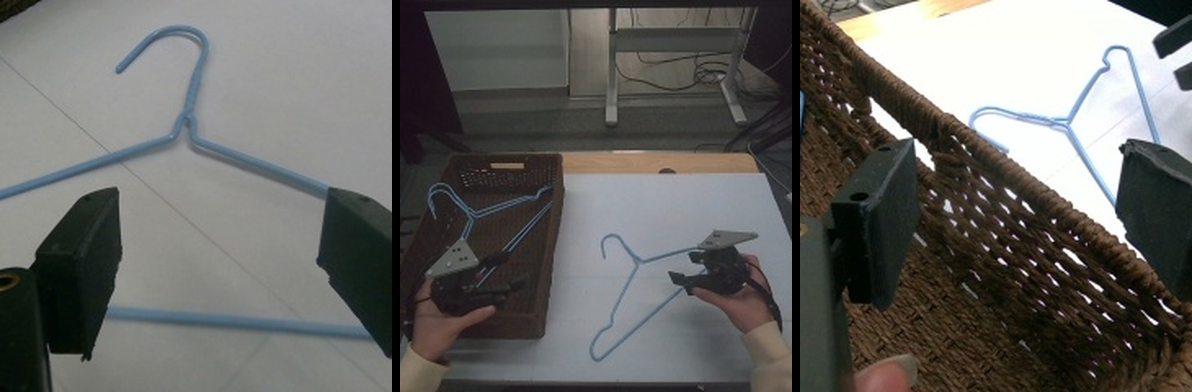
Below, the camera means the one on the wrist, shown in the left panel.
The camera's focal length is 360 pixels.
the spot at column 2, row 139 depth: 8.5 inches.
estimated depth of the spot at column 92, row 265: 2.9 inches.
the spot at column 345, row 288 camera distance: 3.5 inches.
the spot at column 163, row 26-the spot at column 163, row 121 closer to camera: The spot at column 163, row 121.
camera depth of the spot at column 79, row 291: 2.7 inches.
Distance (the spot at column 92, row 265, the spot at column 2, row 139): 7.0 inches.
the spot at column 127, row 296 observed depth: 6.6 inches.
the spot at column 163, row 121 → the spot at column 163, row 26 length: 3.5 inches.
